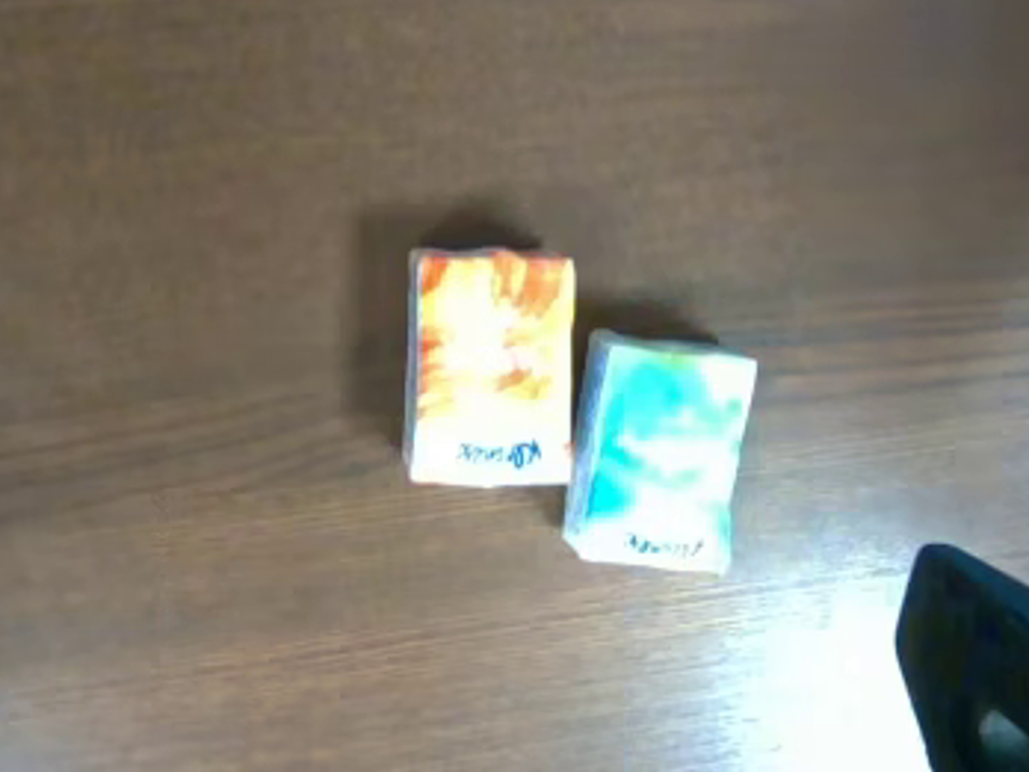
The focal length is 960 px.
Compared to 4 inches, is the teal packet @ (x=666, y=391) wider?
No.
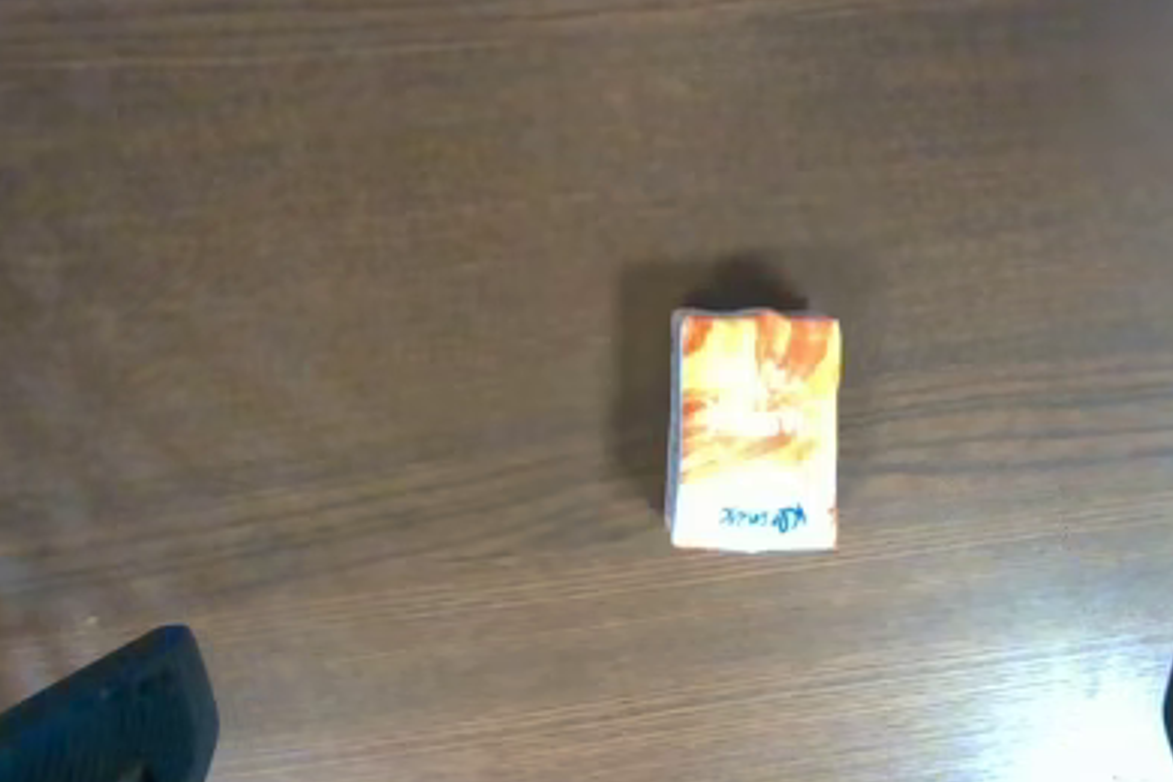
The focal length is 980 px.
Compared to 1 inch, is the yellow snack bag @ (x=759, y=359) wider?
Yes.
